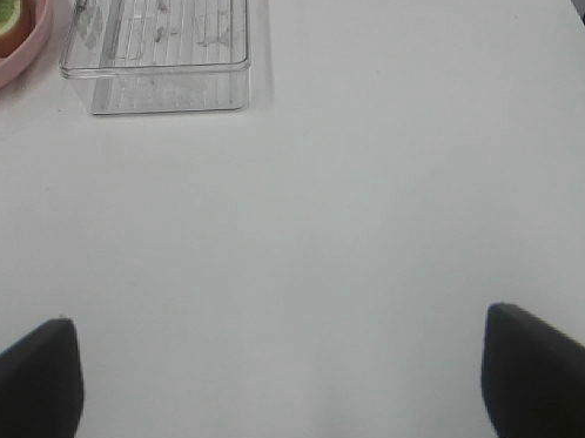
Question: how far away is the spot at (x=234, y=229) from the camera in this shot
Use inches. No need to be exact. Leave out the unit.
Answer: 15

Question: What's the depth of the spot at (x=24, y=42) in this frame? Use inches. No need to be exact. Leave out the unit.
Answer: 17

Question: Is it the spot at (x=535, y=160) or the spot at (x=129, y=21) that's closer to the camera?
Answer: spot at (x=535, y=160)

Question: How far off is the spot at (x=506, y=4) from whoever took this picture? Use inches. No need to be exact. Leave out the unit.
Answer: 20

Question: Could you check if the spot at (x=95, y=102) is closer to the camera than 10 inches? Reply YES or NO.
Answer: NO

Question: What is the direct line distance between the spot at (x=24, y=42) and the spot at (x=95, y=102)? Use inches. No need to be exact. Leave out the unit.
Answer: 3

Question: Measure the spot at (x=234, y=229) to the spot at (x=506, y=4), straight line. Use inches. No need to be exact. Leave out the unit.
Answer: 12

